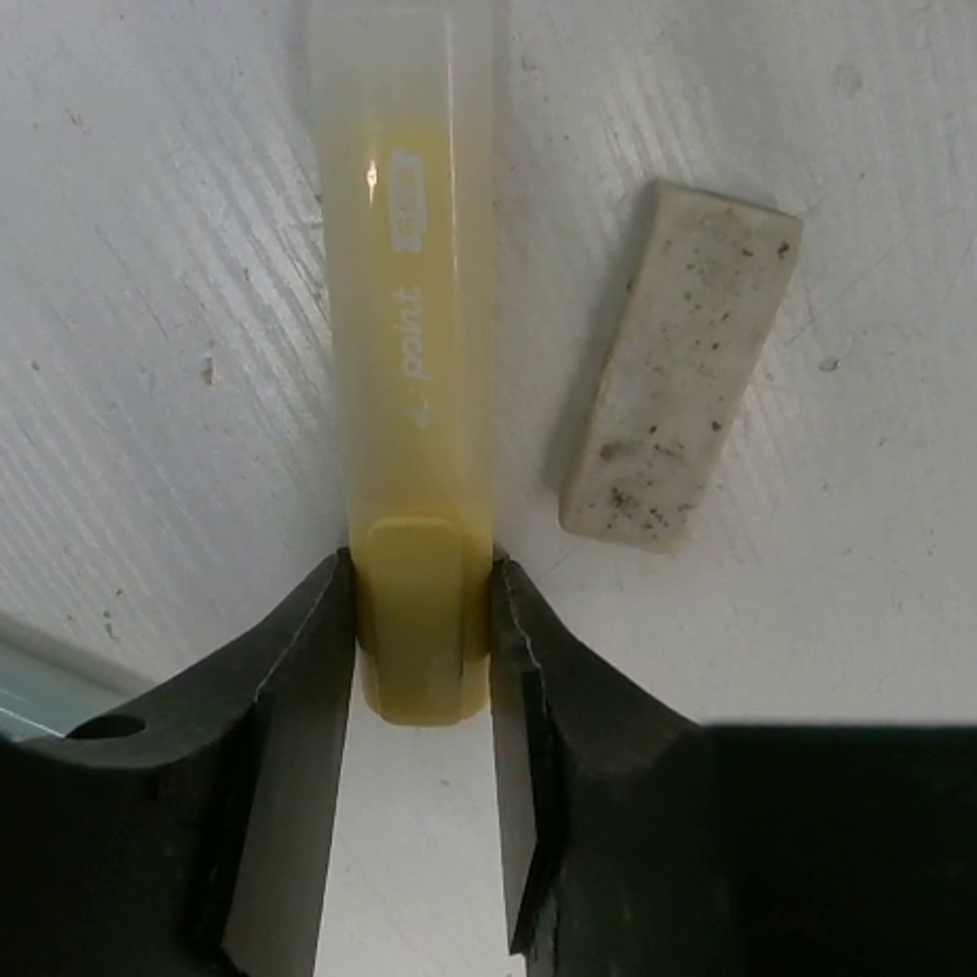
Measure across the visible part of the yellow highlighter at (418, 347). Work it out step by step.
True span: about 2.4 cm
Edge pixels: (332, 350), (491, 346)
Apparent span = sqrt((491 - 332)^2 + (350 - 346)^2) = 159 px
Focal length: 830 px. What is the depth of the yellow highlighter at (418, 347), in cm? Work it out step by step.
Depth = focal length * true span / apparent span = 830 * 2.4 / 159 = 12.5 cm
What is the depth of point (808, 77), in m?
0.110
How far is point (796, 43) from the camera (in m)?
0.109
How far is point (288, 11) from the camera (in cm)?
10.9
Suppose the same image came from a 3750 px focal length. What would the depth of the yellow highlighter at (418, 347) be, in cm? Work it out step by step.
Depth = focal length * true span / apparent span = 3750 * 2.4 / 159 = 56.6 cm
